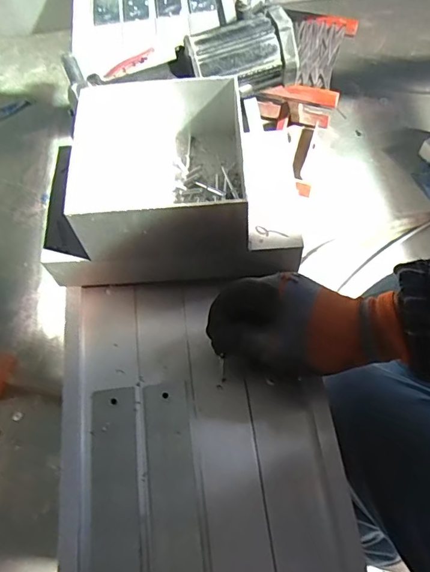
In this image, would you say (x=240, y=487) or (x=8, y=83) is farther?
(x=8, y=83)

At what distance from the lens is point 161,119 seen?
482 mm

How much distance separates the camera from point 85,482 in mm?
397

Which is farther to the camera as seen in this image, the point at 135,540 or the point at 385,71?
the point at 385,71

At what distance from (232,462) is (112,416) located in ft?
0.386

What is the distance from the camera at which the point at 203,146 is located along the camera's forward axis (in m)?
0.491

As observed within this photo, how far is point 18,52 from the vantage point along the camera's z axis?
64.90 inches

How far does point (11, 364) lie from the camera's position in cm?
107.3

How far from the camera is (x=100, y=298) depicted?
485 mm

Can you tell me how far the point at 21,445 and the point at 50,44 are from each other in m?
1.340

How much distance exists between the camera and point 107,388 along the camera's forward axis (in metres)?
0.438

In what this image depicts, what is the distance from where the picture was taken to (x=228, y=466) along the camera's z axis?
0.404 m

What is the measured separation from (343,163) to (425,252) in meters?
0.338

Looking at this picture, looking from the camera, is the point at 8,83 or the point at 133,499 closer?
the point at 133,499

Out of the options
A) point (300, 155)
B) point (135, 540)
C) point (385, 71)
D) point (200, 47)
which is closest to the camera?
point (135, 540)

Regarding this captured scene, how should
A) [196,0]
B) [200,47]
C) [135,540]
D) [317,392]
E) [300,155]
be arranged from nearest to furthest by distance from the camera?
1. [135,540]
2. [317,392]
3. [200,47]
4. [196,0]
5. [300,155]

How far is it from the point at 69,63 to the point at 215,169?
28.0 cm

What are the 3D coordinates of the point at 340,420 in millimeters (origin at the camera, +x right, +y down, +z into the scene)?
(117, 125, 427)

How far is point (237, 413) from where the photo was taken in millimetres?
424

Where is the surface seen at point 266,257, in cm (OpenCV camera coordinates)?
(5.0, -2.8, 44.4)

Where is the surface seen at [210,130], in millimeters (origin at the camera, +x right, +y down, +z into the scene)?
(-5, -168, 495)

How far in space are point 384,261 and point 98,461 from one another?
0.946 metres

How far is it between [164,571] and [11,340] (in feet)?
2.911
